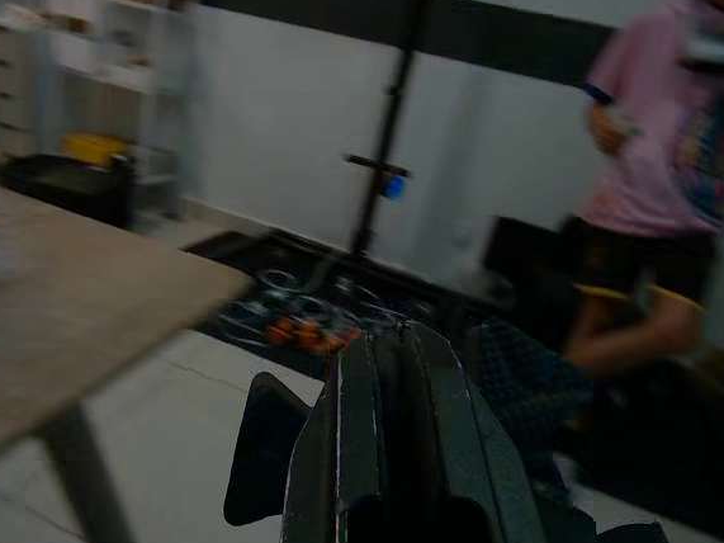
[INFO] far object the point at x=528, y=505 vs the point at x=665, y=206: the point at x=665, y=206
[INFO] the point at x=528, y=505 distance from the point at x=353, y=448: 2.3 cm
[INFO] the point at x=686, y=204 distance to camera: 117.7 cm
[INFO] camera range to the point at x=681, y=34: 114.0 cm
[INFO] proximity winner the point at x=67, y=352 vs the point at x=662, y=138: the point at x=67, y=352
[INFO] the point at x=353, y=448 depth estimate: 7.0 cm
